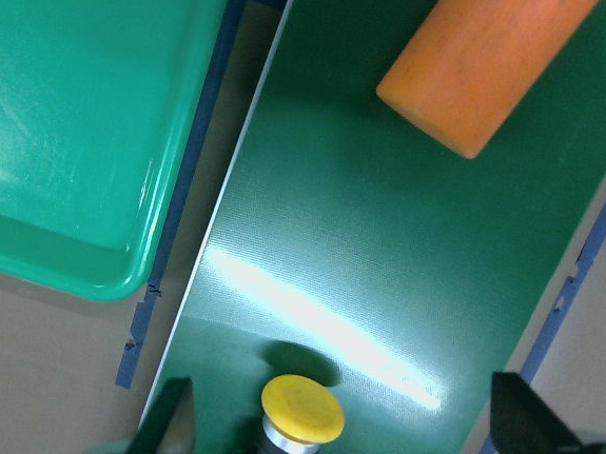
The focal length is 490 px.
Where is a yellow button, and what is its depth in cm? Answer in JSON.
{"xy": [298, 405], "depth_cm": 21.8}
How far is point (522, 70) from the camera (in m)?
0.17
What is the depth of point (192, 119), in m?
0.24
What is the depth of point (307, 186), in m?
0.21
